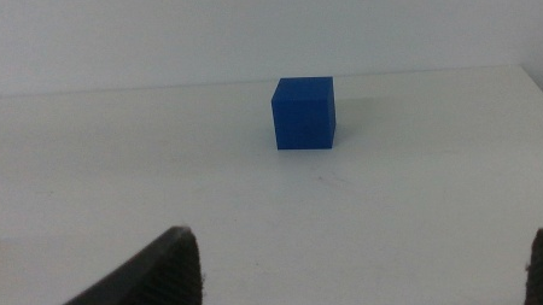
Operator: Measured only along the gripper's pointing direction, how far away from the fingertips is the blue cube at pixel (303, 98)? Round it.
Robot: 0.35m
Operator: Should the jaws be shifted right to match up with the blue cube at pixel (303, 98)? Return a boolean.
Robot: False
